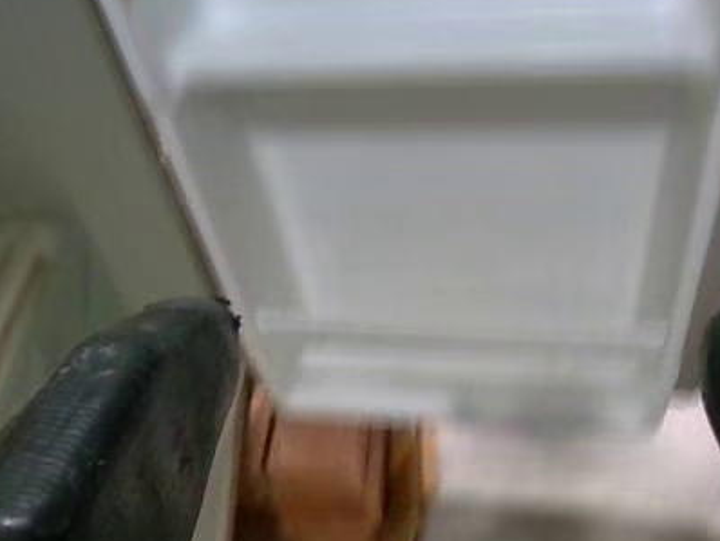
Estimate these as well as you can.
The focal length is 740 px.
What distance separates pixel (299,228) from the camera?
53.6 cm
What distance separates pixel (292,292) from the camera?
58.9 cm
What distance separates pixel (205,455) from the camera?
9.3 cm
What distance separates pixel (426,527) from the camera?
90.7 cm
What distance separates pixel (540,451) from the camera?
95.9 cm
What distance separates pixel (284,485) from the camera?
76.6 cm
